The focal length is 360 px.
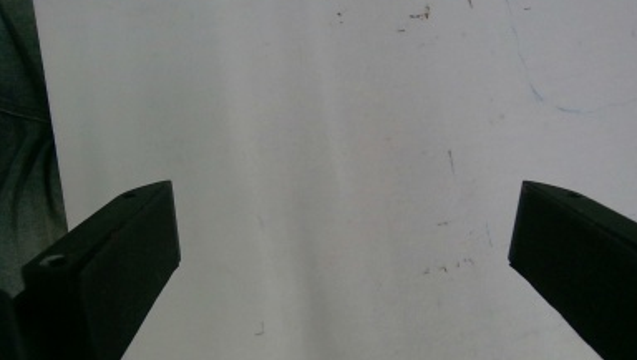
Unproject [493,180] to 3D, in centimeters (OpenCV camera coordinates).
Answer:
(11.1, 0.0, 23.0)

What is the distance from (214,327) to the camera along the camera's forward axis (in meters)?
0.213

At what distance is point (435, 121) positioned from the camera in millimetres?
230

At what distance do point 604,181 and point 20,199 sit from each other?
17.70 inches

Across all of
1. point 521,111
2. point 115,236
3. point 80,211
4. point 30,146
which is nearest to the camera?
point 115,236

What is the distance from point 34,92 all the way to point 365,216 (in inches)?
13.02

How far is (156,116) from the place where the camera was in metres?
0.218

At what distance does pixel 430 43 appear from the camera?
0.764 ft

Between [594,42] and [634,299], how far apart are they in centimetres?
24.4

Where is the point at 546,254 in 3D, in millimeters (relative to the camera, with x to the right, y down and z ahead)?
(55, 18, 88)

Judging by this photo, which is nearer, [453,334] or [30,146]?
[453,334]

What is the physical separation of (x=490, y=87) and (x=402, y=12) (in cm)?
7.5

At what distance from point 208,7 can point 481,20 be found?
0.583ft

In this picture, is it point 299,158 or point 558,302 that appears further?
point 299,158

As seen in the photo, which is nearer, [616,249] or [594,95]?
[616,249]

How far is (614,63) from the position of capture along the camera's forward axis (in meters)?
0.241

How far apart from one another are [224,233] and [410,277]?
0.116 metres

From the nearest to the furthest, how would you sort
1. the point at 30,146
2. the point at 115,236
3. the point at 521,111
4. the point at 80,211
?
the point at 115,236 → the point at 80,211 → the point at 521,111 → the point at 30,146

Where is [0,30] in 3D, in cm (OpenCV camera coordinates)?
(-29.0, -13.7, 31.9)

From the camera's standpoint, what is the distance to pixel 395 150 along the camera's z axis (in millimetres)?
227

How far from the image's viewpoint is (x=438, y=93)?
23.1cm

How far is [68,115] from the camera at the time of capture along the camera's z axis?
8.43 inches

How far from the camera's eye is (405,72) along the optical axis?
230 mm
